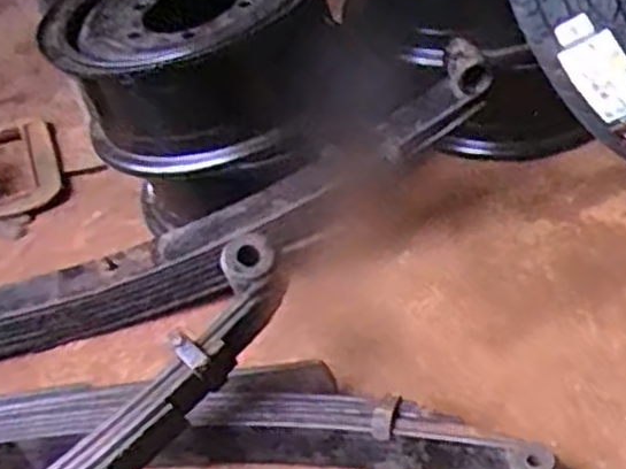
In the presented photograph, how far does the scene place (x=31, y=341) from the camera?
1208 millimetres

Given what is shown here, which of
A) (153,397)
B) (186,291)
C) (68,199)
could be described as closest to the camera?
(153,397)

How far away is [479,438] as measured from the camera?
0.868 m

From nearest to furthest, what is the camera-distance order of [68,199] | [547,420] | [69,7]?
[547,420] → [69,7] → [68,199]

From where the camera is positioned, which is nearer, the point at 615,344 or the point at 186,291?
the point at 615,344

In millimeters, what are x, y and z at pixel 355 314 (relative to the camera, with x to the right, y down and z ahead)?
(56, 104, 1119)

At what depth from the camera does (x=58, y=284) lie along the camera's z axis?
1174 mm

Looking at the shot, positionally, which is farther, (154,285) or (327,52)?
(327,52)

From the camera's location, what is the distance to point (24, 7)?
2.152 metres

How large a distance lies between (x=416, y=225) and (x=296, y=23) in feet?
1.083

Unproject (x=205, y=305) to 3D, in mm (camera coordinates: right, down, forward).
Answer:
(-149, 99, 1215)

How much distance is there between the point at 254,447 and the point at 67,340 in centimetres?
37.0

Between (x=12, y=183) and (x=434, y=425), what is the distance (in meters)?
0.876

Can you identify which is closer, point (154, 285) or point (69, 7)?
point (154, 285)

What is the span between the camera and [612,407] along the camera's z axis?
981 millimetres

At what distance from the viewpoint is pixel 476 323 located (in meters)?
1.108

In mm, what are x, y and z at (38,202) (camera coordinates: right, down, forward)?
(-467, -53, 1529)

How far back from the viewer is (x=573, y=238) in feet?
3.960

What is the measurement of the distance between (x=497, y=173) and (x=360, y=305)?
0.337m

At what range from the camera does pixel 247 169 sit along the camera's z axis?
1.248 m

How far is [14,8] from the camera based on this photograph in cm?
213.3

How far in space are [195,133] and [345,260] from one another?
0.290 metres

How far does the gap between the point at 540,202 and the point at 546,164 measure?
70mm
